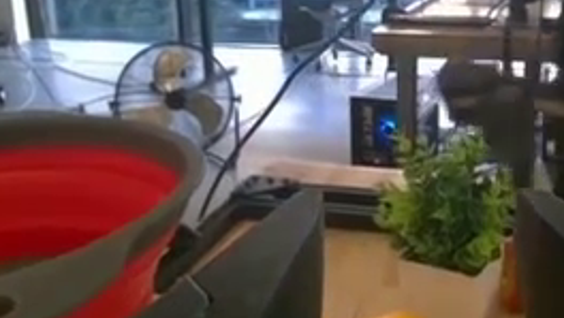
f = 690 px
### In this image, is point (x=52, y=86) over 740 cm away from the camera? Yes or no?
No.

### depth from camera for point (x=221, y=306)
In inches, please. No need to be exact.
It's roughly 3 in from the lens.

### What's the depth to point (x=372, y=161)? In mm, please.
Around 2579 mm.

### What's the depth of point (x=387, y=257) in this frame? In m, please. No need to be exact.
Its depth is about 0.69 m.

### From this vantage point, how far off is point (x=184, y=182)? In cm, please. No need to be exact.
30 cm, roughly.

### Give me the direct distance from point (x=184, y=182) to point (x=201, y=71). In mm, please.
They're about 3471 mm apart.

